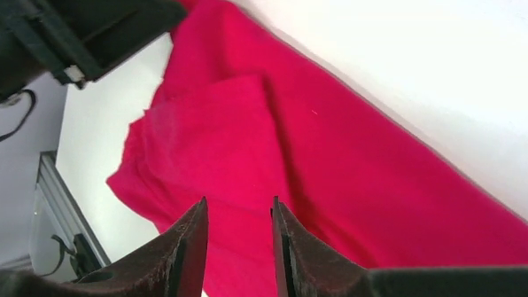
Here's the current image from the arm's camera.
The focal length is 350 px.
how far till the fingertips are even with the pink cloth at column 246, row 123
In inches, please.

4.4 in.

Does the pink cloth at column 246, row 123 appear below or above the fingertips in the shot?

Above.

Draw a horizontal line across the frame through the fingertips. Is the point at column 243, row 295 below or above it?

Below.

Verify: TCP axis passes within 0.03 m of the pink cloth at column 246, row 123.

No.

